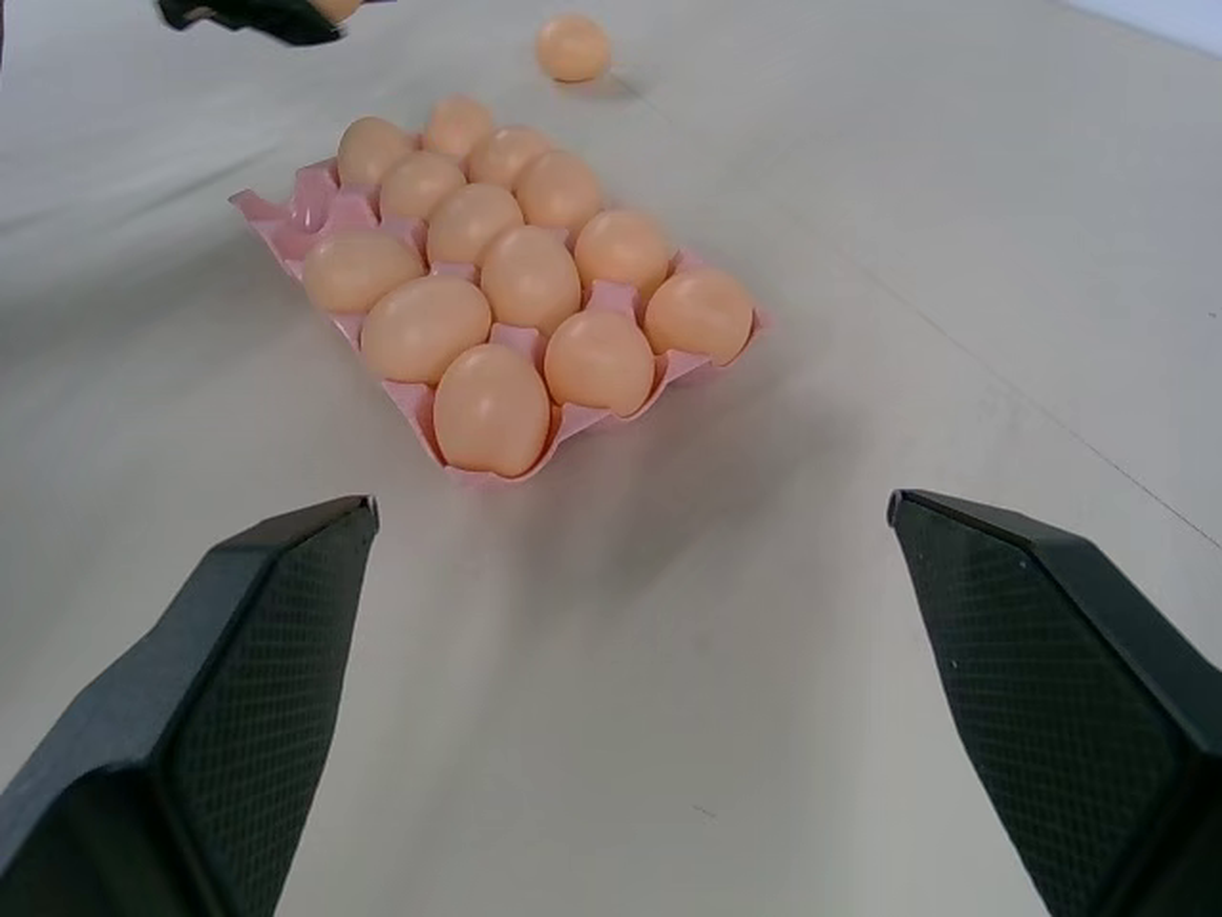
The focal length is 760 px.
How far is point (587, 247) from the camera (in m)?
0.311
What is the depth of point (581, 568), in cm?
25.4
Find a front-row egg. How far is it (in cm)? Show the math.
Position in the image: (493, 405)
Opposite edges: (482, 470), (503, 346)
Apparent span = sqrt((503 - 482)^2 + (470 - 346)^2) = 126 px
Physical span: about 4.3 cm
Depth = focal length * physical span / apparent span = 760 * 4.3 / 126 = 25.9 cm
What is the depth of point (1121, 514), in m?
0.263
